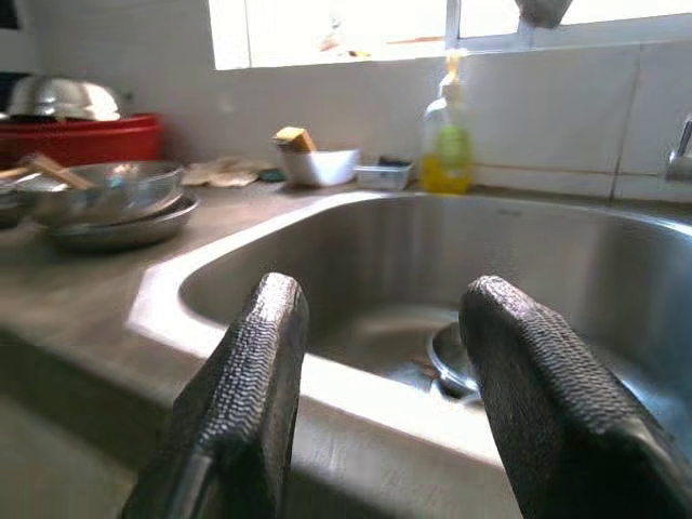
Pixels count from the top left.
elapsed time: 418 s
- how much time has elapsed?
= 418 seconds have elapsed.
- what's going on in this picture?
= a gripper with two dark textured fingers is held at the edge of a stainless steel sink, with a metal item in the basin and dishes and a soap bottle on the counter around it.
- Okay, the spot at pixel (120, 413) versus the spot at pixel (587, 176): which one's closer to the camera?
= spot at pixel (120, 413)
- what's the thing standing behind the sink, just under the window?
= it's a clear pump bottle with yellow liquid in it.
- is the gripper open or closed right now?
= it's open
